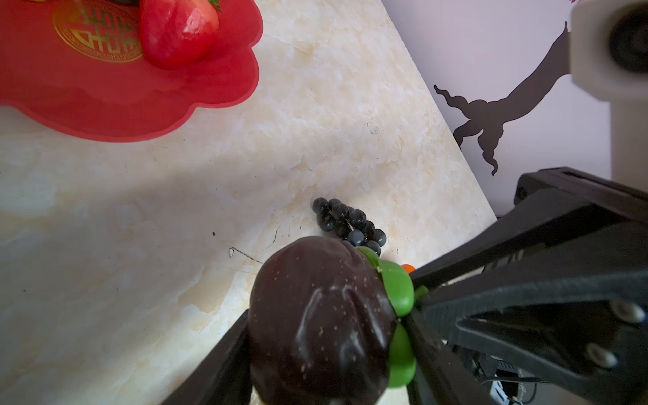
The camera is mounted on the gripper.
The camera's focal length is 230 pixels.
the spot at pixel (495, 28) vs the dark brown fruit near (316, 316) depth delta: 40 cm
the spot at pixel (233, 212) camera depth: 21 cm
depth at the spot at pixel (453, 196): 45 cm
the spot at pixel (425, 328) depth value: 8 cm
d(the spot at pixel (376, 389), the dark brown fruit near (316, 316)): 3 cm
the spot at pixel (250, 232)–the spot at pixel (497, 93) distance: 59 cm
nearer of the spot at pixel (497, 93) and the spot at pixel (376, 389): the spot at pixel (376, 389)
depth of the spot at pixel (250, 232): 21 cm
